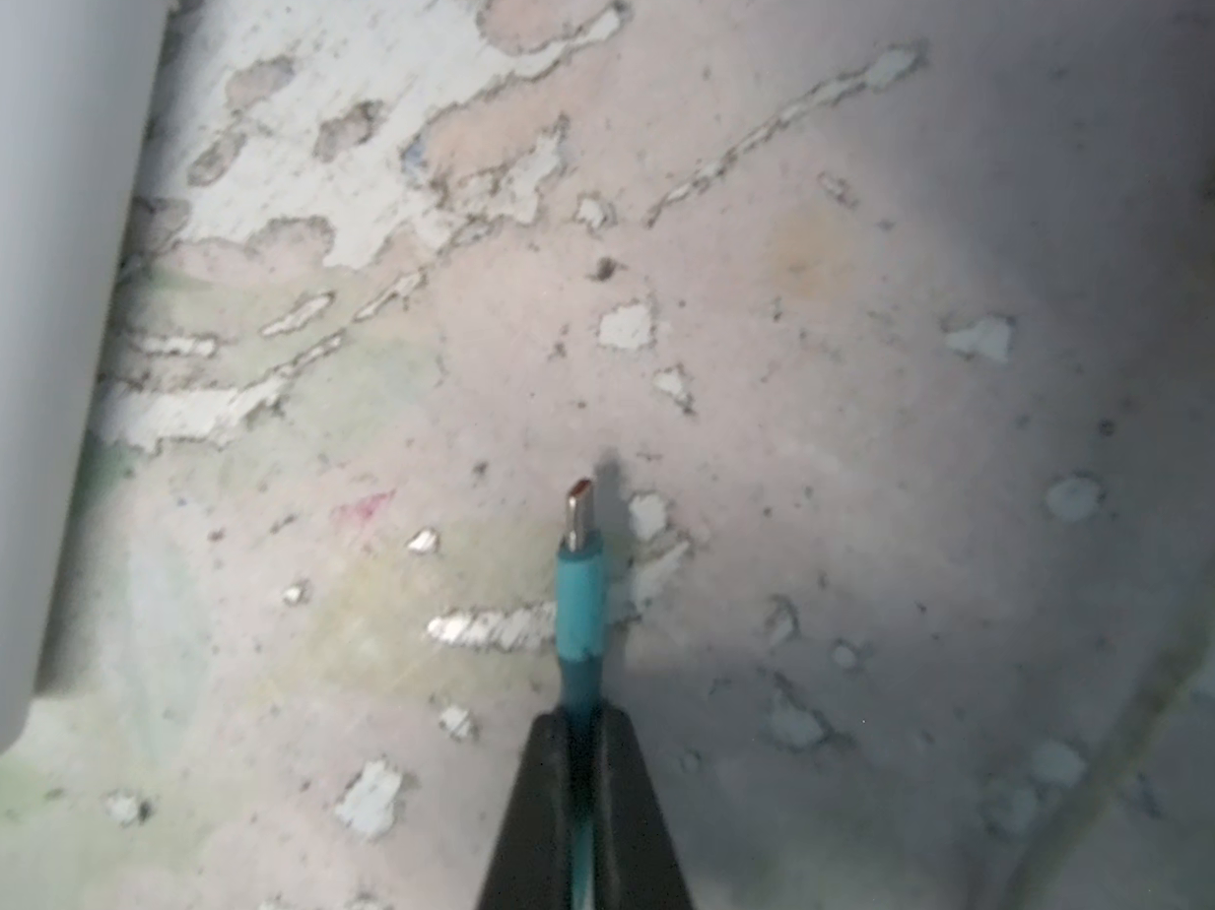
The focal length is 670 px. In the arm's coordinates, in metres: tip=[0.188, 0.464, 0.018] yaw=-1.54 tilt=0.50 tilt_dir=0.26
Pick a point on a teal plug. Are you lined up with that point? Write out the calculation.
Teal plug: at (577, 579)
Going straight down, the gripper lands at: (573, 732)
Offset right in the image ≈ 0.002 m
Offset up in the image ≈ 0.022 m
Image right, in the arm's axes = (cos(yaw), sin(yaw)) = (cos(-1.54), sin(-1.54)) = (0.031, -1.000)
Image up, in the arm's axes = (-sin(yaw), cos(yaw)) = (1.000, 0.031)
Move = offset right · image right + offset up · image up = 0.002 · (0.031, -1.000) + 0.022 · (1.000, 0.031) = (0.022, -0.001) m
Target = tip + move = (0.188, 0.464) + (0.022, -0.001) = (0.210, 0.463) m
Length of the move = √(0.022² + (-0.001)²) = 0.022 m
Lined up (within 0.02 m)? 0.022 ≥ 0.02, so no
